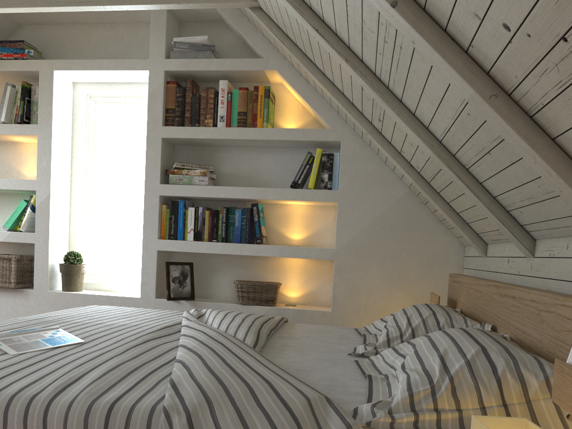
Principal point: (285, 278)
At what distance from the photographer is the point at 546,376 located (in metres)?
0.95

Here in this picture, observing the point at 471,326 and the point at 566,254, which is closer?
the point at 566,254

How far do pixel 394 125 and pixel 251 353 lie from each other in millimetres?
1117

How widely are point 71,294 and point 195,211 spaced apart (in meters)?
0.92

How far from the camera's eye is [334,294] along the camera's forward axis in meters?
2.74

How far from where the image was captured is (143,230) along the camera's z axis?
289cm

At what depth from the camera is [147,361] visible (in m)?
1.31

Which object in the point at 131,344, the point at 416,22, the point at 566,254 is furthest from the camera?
the point at 131,344

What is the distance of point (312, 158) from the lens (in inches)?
108

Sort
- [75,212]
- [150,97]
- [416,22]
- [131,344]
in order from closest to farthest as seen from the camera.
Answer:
[416,22]
[131,344]
[150,97]
[75,212]

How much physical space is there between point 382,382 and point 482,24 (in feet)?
2.70

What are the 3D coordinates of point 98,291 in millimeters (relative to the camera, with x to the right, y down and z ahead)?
(-1204, 83, 3147)

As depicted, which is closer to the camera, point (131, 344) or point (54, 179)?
point (131, 344)

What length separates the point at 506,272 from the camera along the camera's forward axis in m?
1.83

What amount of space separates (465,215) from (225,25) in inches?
75.2

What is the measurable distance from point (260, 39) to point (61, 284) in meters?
1.92

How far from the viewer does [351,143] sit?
8.81ft

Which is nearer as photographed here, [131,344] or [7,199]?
[131,344]

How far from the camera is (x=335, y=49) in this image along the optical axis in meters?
1.61

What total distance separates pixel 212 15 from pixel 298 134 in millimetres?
915

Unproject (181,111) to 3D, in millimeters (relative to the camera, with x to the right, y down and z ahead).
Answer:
(-608, -968, 2849)

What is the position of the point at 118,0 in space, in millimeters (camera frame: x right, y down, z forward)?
(-781, -1296, 2294)

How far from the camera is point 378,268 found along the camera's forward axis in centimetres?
269
